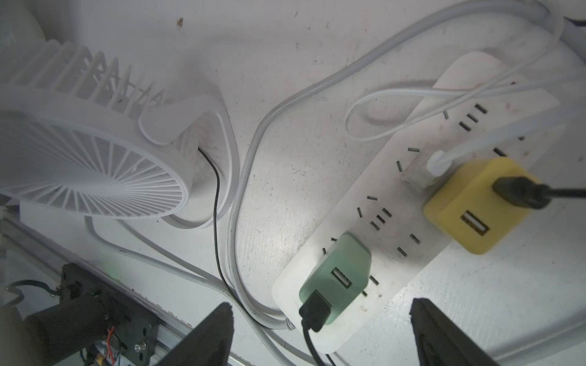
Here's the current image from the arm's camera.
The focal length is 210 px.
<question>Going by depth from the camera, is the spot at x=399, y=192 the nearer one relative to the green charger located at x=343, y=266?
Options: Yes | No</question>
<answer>No</answer>
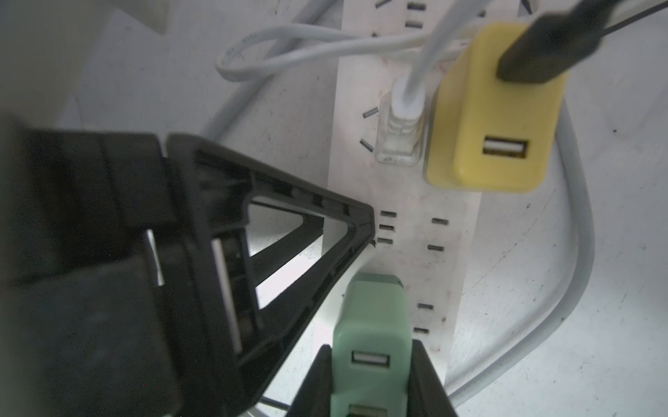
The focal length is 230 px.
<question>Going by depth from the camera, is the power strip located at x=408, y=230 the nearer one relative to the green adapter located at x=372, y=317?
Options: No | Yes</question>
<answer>No</answer>
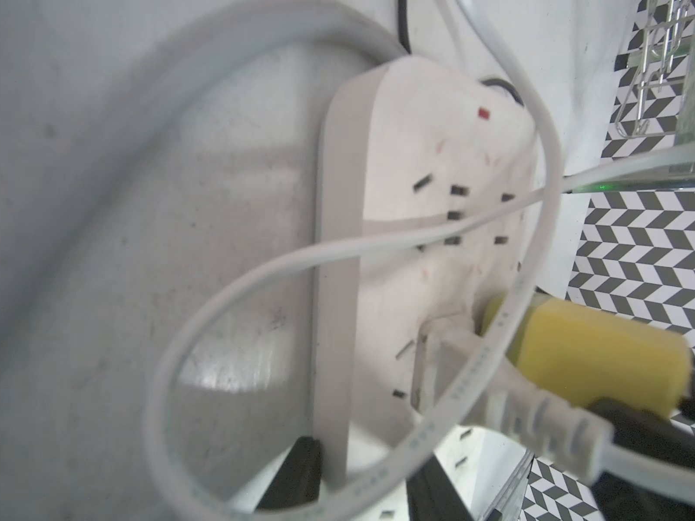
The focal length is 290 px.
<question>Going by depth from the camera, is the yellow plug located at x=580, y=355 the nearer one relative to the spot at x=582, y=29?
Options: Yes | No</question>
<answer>Yes</answer>
